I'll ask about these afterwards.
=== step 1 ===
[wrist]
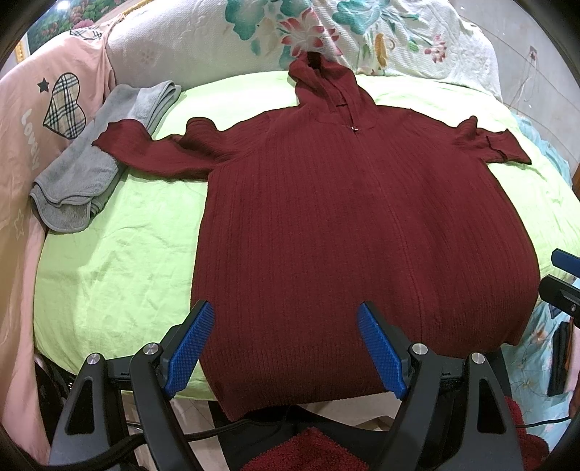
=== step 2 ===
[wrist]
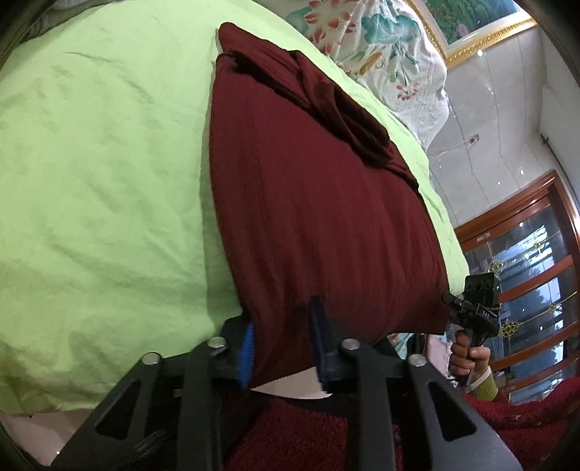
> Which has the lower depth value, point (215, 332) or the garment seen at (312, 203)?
Point (215, 332).
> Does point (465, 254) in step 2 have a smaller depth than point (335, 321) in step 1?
No.
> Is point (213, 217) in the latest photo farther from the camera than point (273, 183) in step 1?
No.
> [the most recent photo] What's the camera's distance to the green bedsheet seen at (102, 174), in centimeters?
Around 7.9 centimetres.
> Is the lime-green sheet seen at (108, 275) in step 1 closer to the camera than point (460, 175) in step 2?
Yes.
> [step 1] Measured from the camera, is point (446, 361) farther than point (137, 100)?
No.
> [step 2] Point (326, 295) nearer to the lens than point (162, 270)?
No.
